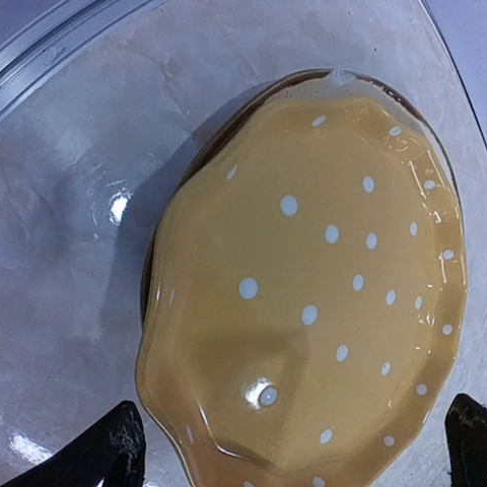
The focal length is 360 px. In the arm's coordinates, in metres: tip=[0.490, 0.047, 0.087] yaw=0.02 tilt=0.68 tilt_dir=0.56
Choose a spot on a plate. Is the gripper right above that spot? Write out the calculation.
Plate: pixel (304, 279)
Where the gripper would land: (231, 370)
Error right in the image ≈ 0.037 m
Error up in the image ≈ 0.029 m
Image right, in the arm's axes = (cos(yaw), sin(yaw)) = (cos(0.02), sin(0.02)) = (1.000, 0.020)
Image up, in the arm's axes = (-sin(yaw), cos(yaw)) = (-0.020, 1.000)
Move = error right · image right + error up · image up = 0.037 · (1.000, 0.020) + 0.029 · (-0.020, 1.000) = (0.036, 0.030) m
Goal = tip + move = (0.490, 0.047) + (0.036, 0.030) = (0.526, 0.077) m
Distance to move = √(0.036² + 0.030²) = 0.047 m
Lined up (within 0.02 m)? 0.047 ≥ 0.02, so no
